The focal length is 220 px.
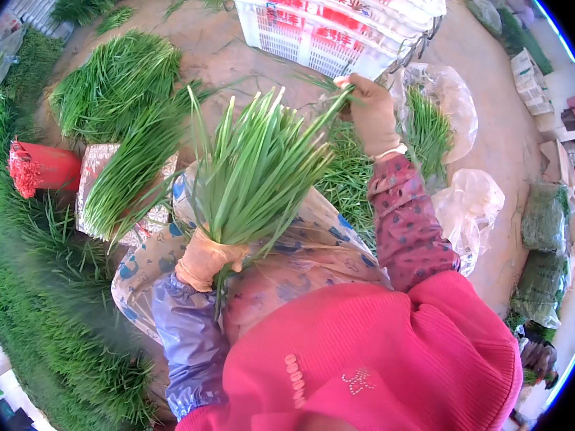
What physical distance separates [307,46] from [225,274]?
0.821m

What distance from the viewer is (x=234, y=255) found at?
0.303 meters

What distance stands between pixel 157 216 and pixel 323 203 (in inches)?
17.64

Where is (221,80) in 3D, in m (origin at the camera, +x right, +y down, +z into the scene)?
(-0.284, -0.596, 0.811)

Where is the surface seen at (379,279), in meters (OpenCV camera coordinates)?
(0.155, 0.107, 0.337)

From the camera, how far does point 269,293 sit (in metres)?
0.304

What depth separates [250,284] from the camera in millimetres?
334

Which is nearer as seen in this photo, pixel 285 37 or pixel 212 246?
pixel 212 246

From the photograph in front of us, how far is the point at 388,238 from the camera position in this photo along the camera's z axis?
1.040 ft

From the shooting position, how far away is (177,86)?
0.785m

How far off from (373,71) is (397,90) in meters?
0.212

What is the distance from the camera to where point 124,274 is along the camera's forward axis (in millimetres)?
387

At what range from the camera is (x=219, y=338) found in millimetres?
298

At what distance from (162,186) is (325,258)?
0.486m

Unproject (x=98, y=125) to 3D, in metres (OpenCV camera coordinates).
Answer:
(-0.795, -0.382, 0.619)

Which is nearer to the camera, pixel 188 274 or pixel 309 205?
pixel 188 274

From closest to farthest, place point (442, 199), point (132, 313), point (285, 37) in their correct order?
point (132, 313) < point (285, 37) < point (442, 199)

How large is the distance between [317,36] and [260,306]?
80.8 centimetres

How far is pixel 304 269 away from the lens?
0.331 m

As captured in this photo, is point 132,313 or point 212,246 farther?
point 132,313

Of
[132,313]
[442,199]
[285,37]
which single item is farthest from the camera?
[442,199]

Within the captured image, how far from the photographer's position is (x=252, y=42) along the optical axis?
0.740 metres

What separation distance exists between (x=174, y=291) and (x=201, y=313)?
5.0 centimetres
